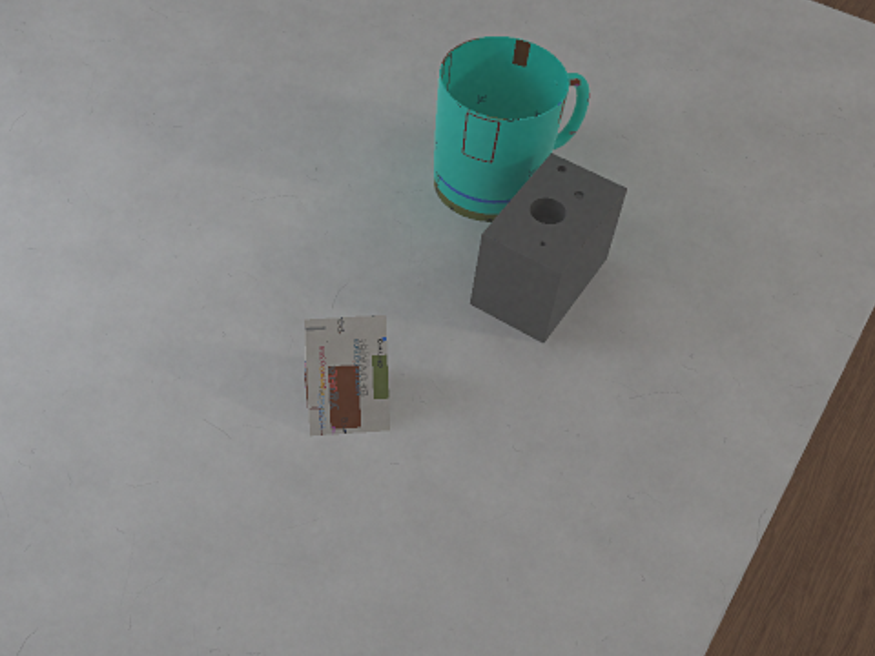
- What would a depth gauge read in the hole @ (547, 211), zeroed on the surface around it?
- ~20 mm
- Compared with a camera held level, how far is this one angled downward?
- ~52 degrees
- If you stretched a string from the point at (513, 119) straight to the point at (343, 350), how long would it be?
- ~203 mm
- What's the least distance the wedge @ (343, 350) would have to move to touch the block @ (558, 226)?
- ~88 mm
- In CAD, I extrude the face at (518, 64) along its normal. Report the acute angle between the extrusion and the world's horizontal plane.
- ~2 degrees
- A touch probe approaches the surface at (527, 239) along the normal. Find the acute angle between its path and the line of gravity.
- ~0 degrees
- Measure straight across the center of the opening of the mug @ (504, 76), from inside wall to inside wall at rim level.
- ~91 mm
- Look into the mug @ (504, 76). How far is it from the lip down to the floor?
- ~106 mm
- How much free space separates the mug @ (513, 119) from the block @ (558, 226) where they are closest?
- ~9 mm
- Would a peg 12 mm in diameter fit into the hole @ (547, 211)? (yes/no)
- Yes
